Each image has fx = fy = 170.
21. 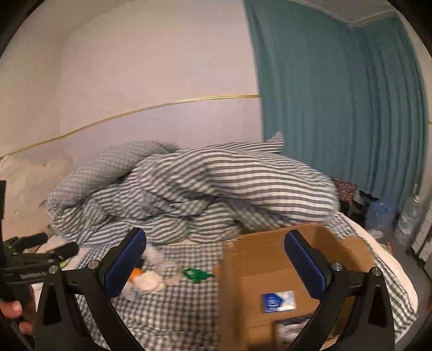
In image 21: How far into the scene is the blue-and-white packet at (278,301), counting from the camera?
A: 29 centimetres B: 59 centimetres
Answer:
A
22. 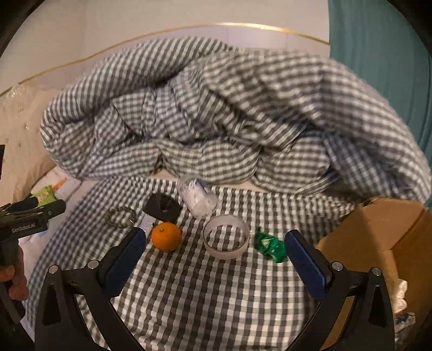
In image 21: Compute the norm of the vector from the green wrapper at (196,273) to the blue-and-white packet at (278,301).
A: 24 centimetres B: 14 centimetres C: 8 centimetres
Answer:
A
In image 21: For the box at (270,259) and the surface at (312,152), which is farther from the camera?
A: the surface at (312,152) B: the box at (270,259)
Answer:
A
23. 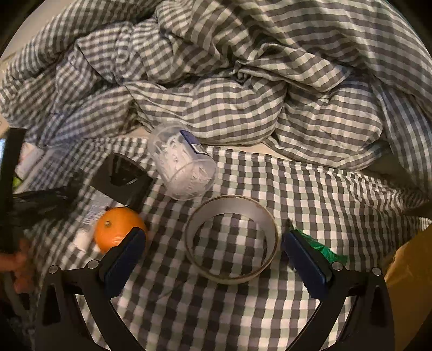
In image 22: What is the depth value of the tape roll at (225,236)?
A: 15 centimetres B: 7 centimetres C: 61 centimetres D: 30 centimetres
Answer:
D
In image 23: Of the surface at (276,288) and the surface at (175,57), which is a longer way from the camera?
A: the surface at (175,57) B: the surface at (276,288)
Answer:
A
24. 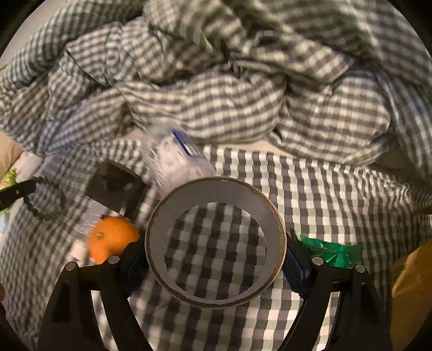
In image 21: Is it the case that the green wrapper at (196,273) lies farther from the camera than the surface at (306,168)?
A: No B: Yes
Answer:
A
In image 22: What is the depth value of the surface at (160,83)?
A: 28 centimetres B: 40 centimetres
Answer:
B
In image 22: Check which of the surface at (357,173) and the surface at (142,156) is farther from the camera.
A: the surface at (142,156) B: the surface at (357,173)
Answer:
A
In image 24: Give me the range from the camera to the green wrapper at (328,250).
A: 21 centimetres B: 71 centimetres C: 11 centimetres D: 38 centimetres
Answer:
C
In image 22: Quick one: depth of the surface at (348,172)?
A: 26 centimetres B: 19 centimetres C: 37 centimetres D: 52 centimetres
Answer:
A
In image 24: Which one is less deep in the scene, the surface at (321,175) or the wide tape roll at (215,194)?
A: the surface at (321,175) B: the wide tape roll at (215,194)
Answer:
B
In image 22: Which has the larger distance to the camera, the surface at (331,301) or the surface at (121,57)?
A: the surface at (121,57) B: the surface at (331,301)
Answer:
A
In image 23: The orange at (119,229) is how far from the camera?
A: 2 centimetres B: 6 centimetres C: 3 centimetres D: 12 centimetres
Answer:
D
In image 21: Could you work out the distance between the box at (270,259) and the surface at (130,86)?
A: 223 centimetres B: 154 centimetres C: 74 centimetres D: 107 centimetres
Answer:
B
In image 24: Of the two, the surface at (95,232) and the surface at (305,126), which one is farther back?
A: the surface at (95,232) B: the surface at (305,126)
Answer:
B
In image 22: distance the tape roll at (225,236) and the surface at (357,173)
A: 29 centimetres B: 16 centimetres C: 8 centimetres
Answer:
A
